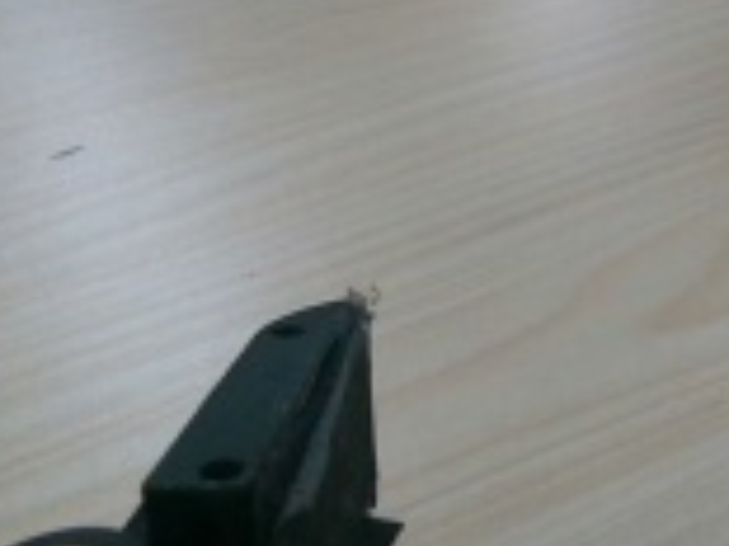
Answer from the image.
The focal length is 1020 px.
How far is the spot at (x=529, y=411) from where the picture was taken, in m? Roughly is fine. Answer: 0.19
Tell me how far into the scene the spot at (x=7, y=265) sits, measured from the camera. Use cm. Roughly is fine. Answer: 26
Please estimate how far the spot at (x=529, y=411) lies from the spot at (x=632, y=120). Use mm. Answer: 116
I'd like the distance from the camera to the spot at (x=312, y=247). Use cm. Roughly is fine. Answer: 24
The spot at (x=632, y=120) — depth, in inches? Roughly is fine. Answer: 11
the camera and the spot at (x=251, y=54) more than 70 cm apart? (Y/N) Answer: N.
